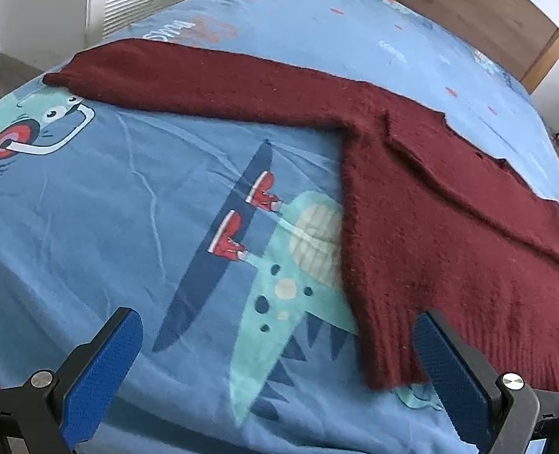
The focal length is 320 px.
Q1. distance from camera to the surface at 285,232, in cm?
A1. About 28.4 cm

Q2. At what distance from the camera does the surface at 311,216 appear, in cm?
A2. About 30.2 cm

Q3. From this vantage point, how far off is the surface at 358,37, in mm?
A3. About 646 mm

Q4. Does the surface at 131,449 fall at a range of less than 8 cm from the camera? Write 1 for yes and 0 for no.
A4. 0

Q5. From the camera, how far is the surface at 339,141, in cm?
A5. About 36.7 cm

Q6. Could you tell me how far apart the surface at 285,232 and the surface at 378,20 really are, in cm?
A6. About 90.7 cm

